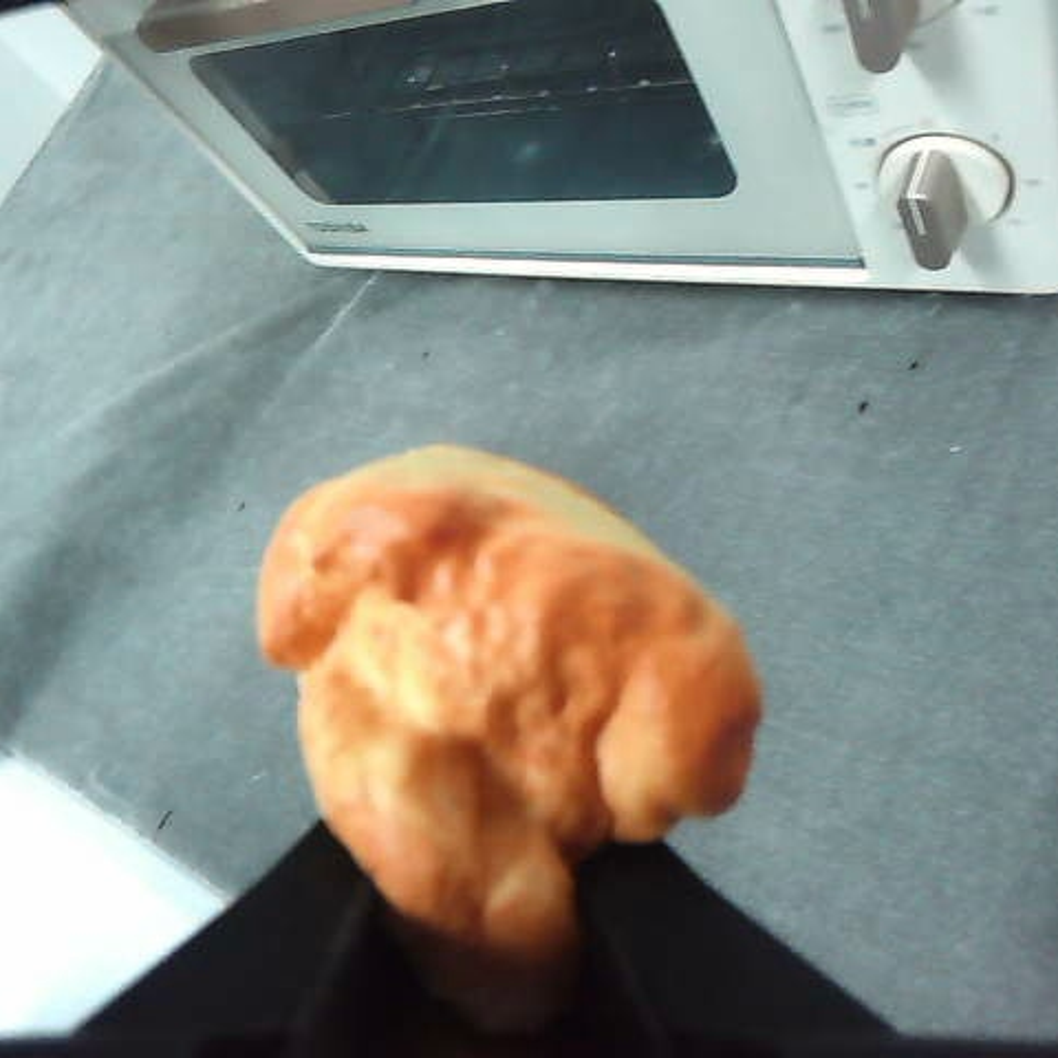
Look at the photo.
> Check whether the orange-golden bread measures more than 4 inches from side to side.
nope
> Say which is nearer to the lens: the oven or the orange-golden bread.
the orange-golden bread
